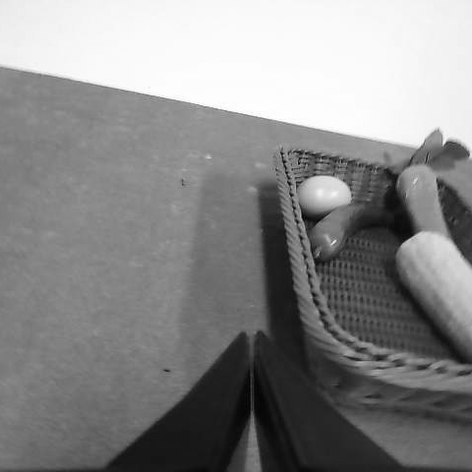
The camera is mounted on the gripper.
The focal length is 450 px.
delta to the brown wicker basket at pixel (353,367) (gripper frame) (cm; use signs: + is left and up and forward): -5, -7, 8
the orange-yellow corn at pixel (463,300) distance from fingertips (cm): 24
